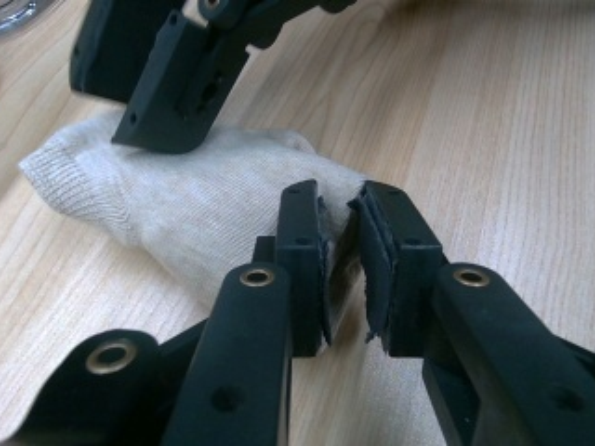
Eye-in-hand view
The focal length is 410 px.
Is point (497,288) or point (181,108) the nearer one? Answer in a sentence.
That would be point (497,288).
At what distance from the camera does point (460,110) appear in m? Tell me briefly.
Depth: 0.152 m.
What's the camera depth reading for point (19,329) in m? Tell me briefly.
0.122 m.
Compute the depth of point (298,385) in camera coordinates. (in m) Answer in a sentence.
The depth is 0.108 m.
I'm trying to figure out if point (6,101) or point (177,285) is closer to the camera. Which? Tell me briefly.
Point (177,285), it seems.
